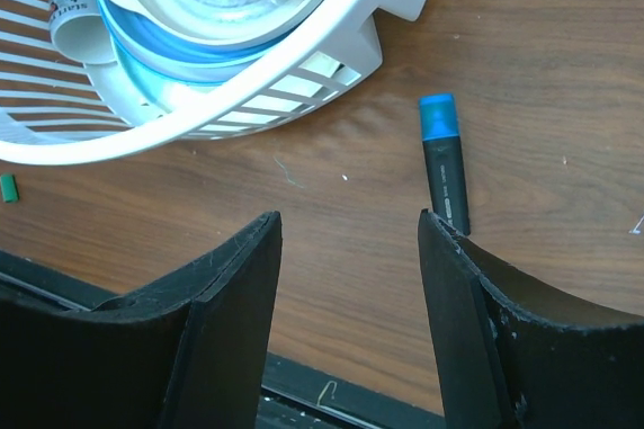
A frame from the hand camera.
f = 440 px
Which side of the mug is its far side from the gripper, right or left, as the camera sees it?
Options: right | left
left
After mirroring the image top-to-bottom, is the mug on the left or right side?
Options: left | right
left
